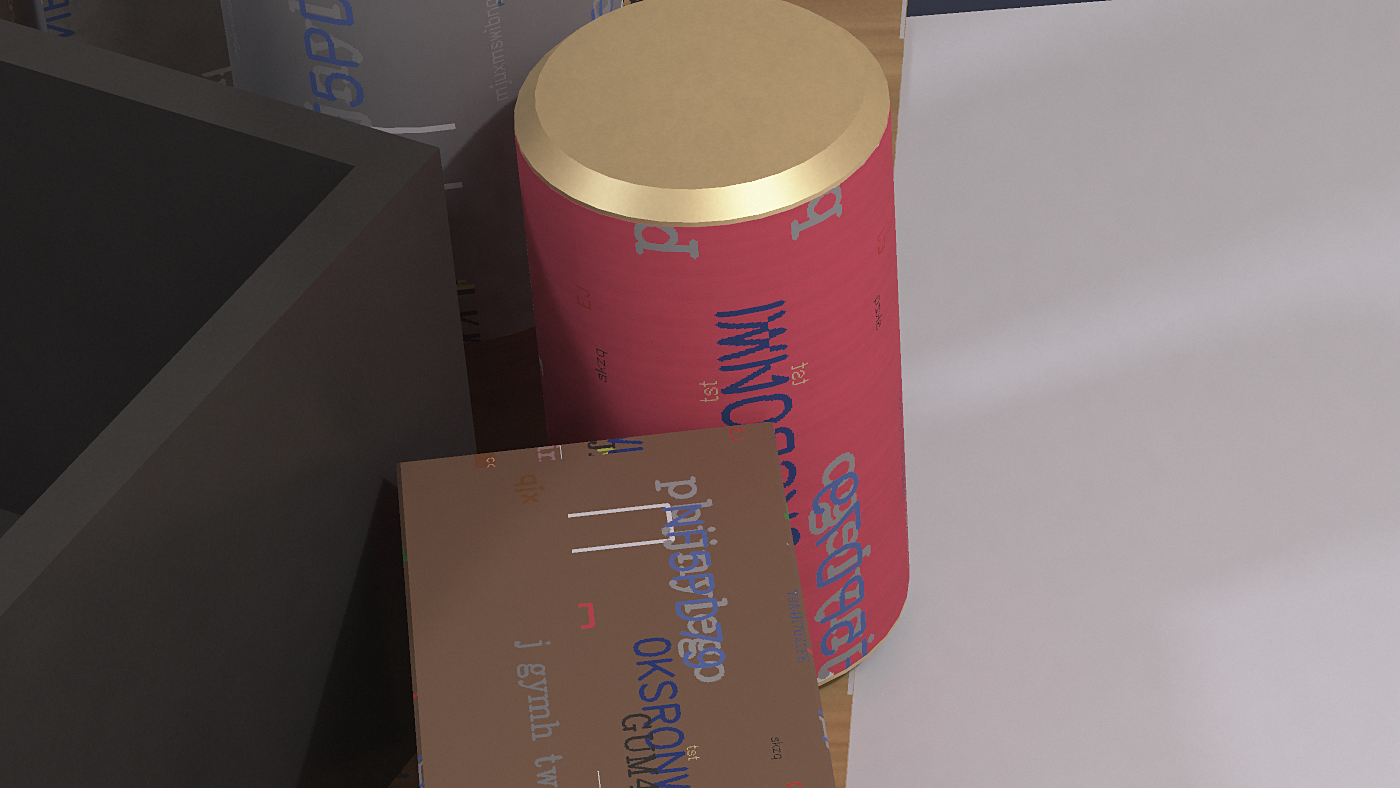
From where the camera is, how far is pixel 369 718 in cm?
81.2

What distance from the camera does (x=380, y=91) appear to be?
821 mm

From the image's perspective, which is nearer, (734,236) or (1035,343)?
(734,236)

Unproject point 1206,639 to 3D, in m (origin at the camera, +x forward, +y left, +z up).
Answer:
(0.846, -0.096, -0.046)

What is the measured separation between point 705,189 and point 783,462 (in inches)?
2.42

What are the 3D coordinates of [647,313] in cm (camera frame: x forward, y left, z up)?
(77.3, 0.9, 1.4)

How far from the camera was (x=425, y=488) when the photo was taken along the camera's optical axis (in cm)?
77.8

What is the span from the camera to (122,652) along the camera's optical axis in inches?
28.59

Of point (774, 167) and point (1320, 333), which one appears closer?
point (774, 167)

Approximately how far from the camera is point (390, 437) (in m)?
0.789

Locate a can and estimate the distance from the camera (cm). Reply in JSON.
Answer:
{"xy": [730, 269], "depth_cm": 76.5}

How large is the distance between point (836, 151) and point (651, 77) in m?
0.039

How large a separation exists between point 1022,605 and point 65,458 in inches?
7.37

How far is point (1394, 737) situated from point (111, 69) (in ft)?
0.866

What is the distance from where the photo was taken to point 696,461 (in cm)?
77.9

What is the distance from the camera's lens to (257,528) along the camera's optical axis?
29.72 inches

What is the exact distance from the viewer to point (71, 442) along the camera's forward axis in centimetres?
86.2

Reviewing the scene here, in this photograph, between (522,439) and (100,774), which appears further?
(522,439)
